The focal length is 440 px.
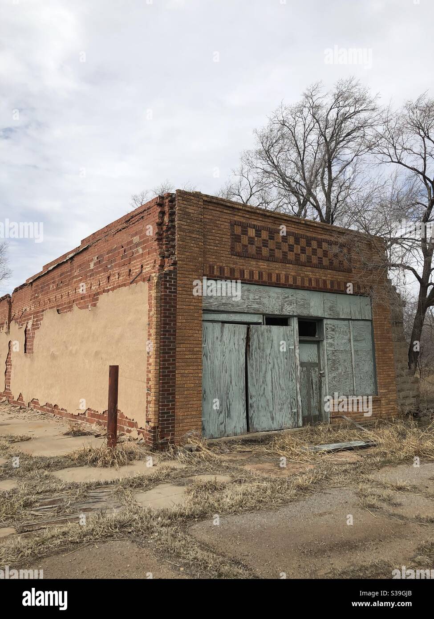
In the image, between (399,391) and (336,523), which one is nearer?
(336,523)

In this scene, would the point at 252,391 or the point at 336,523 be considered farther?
the point at 252,391

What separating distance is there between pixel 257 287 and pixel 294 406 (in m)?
2.91

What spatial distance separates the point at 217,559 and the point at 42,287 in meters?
12.9

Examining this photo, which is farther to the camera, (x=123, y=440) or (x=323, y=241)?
(x=323, y=241)

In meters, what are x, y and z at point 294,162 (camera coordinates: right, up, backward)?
(3.89, 7.40, -21.88)

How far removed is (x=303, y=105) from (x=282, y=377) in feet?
52.1

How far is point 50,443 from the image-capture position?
29.6 feet

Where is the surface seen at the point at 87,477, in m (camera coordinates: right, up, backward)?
(-1.91, -2.48, -6.43)

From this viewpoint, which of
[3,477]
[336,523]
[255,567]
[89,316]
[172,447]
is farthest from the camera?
[89,316]

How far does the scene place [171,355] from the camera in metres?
8.37

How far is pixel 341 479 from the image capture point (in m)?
6.47

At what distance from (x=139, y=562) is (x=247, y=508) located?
1788mm

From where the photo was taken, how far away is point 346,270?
11789 millimetres

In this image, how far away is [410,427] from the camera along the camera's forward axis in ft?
37.2

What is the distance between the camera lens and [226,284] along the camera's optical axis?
9.39 metres

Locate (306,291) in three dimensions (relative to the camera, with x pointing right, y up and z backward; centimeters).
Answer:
(223, 46, -1084)

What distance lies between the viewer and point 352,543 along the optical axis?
163 inches

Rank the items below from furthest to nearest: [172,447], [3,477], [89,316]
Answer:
[89,316]
[172,447]
[3,477]

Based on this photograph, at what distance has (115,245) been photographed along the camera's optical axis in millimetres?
10422

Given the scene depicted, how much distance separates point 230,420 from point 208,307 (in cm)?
239

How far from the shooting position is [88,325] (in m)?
11.3

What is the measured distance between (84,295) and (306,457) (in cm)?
712
